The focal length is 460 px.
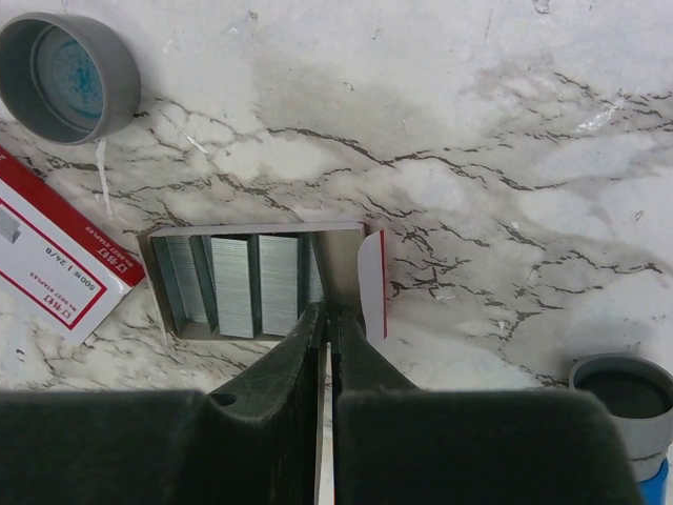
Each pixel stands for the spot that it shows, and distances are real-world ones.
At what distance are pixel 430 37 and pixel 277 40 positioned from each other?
4.0cm

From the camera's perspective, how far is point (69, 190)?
0.495ft

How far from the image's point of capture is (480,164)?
12.8cm

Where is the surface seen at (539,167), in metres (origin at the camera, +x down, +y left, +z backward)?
(-0.024, -0.057, -0.126)

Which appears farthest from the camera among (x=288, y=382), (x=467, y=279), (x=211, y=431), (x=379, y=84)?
(x=467, y=279)

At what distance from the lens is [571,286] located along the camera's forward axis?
0.458 ft

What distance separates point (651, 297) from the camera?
0.137 m

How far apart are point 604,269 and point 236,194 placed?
11.5 centimetres

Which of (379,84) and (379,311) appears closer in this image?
(379,84)

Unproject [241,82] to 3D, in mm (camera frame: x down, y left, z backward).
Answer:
(-47, 26, -128)

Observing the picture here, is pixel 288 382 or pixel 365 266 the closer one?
pixel 288 382

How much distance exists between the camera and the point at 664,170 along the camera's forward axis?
121mm

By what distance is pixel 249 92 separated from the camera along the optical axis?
12.9 cm

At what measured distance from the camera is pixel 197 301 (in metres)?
0.158

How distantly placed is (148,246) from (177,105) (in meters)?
0.048

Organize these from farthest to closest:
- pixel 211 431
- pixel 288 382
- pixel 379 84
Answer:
pixel 379 84 → pixel 288 382 → pixel 211 431

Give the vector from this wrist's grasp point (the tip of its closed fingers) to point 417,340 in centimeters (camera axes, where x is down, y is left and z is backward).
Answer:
(1.0, -2.9, -0.7)

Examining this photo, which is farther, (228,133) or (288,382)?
(228,133)

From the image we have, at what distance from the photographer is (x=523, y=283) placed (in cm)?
14.2

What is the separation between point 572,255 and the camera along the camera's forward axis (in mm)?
135

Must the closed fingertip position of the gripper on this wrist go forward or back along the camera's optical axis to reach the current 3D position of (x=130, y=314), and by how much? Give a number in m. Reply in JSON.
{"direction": "forward", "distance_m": 0.021}

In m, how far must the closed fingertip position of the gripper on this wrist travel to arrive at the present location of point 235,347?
0.044

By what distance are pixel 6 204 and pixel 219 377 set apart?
0.092 meters

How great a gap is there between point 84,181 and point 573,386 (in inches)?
6.61

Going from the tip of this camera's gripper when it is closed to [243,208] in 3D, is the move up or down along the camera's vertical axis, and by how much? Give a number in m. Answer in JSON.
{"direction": "up", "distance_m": 0.034}

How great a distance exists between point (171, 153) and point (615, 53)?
0.125 metres

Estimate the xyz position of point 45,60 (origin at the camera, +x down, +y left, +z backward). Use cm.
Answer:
(-5.4, 8.2, -12.9)
